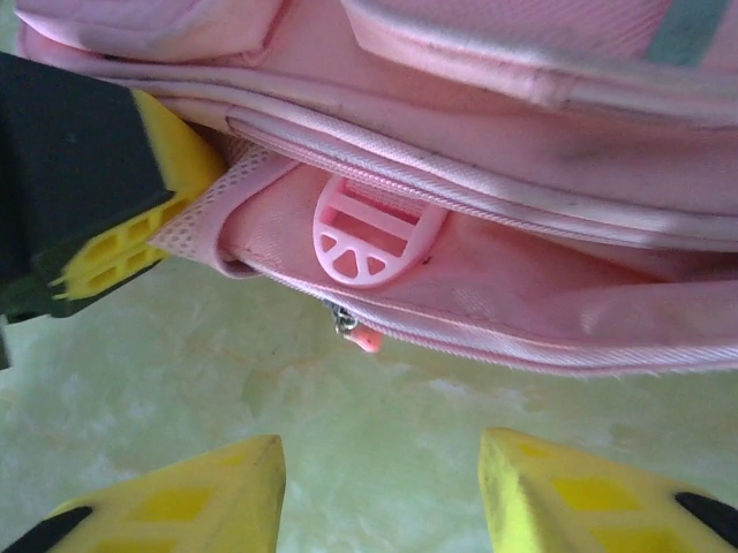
Q1. For this image, determine the depth of pixel x=248, y=227.
A1. 13.7 cm

Q2. Can you tell if pixel x=160, y=156 is more than 7 cm away from the camera? (Y/N)
A2. Y

Q3. Give me the range from the camera to pixel x=510, y=143.
A3. 10.4 cm

Q4. Between pixel x=404, y=139 and pixel x=164, y=272, which is nearer the lens?
A4. Pixel x=404, y=139

Q5. how far away is pixel x=498, y=263 from the camera in this shot
A5. 11.6 cm

